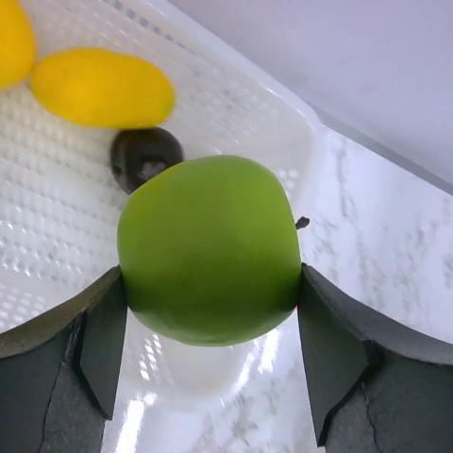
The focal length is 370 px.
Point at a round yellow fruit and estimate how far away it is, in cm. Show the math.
Position in the image: (93, 87)
Edge pixels: (31, 82), (174, 94)
Span in the image = sqrt((174 - 31)^2 + (94 - 82)^2) = 144 px
Physical span: about 11.3 cm
Distance = focal length * physical span / span in the image = 370 * 11.3 / 144 = 29.0 cm
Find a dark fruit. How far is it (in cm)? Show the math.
Position in the image: (142, 153)
Edge pixels: (112, 170), (171, 134)
Span in the image = sqrt((171 - 112)^2 + (170 - 134)^2) = 69 px
Physical span: about 5.8 cm
Distance = focal length * physical span / span in the image = 370 * 5.8 / 69 = 31.1 cm
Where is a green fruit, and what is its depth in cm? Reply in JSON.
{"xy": [209, 254], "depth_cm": 12.1}
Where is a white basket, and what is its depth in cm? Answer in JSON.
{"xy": [28, 236], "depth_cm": 31.3}
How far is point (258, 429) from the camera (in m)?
0.411
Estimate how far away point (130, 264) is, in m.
0.132
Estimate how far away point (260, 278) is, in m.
0.123
